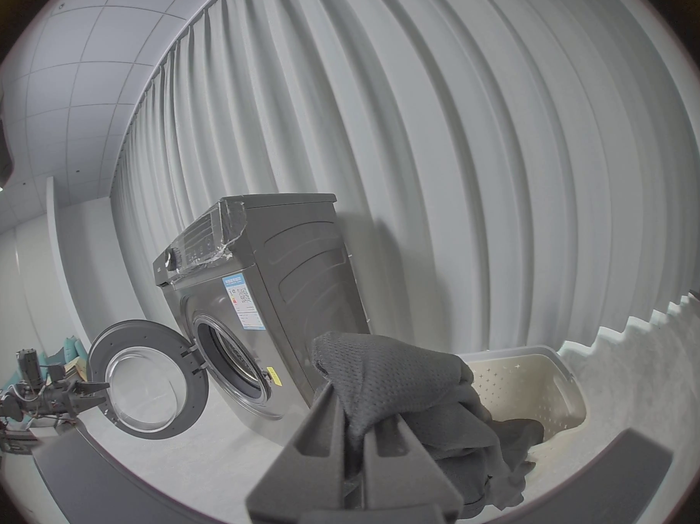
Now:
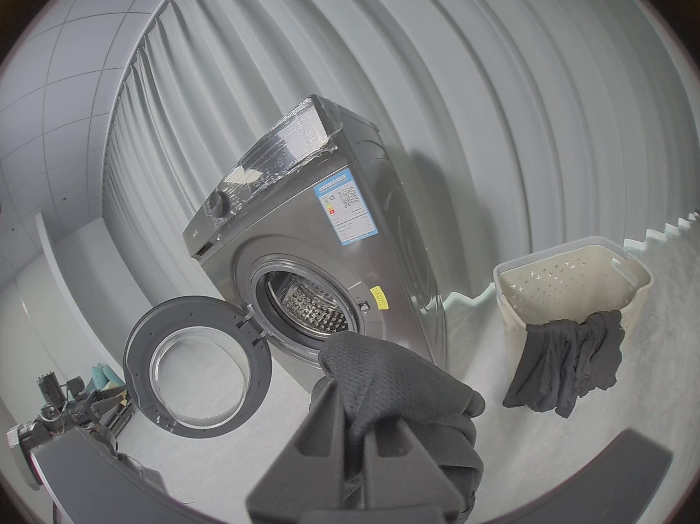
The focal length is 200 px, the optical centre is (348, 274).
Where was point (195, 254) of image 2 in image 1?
[159, 285]
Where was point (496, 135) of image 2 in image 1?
[461, 215]
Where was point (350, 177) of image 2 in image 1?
[243, 280]
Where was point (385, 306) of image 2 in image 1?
[279, 383]
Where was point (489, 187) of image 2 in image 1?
[448, 266]
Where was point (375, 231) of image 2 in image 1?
[263, 327]
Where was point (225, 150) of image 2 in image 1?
[218, 181]
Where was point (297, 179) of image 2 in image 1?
[214, 267]
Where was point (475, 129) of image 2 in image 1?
[442, 205]
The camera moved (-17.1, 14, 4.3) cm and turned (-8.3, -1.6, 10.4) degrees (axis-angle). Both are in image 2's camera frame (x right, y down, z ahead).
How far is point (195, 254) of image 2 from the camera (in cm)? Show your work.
In image 1: (159, 285)
Lens distortion: too large to triangulate
Estimated depth: about 52.7 cm
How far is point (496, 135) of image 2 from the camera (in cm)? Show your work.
In image 1: (461, 215)
Lens distortion: too large to triangulate
Estimated depth: about 51.5 cm
